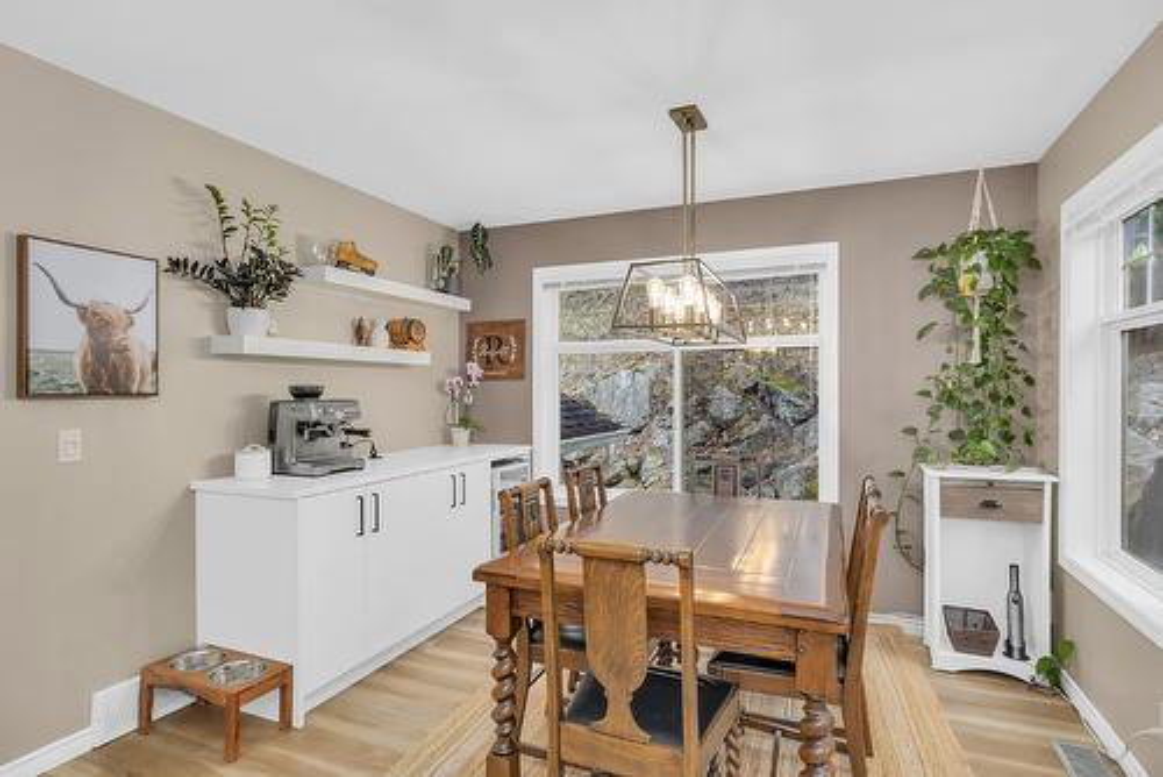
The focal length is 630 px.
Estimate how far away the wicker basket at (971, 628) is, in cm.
304.4
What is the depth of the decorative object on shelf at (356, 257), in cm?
345.7
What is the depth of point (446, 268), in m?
4.359
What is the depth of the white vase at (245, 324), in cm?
286.0
